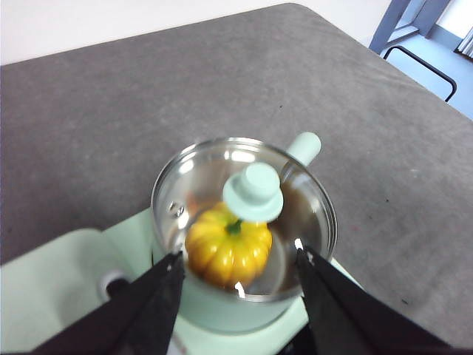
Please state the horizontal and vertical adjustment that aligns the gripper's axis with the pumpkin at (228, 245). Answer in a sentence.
It's 1.3 cm to the left and 9.0 cm down in the gripper's frame.

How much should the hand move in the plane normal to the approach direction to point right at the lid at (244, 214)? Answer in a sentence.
In the gripper's own frame, pointing the fingers straight at the lid at (244, 214) calls for a shift of 0.1 cm to the right and 4.5 cm down.

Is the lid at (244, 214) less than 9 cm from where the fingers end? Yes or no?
No.

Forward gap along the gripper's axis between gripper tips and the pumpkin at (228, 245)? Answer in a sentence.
I'd say 15.4 cm.

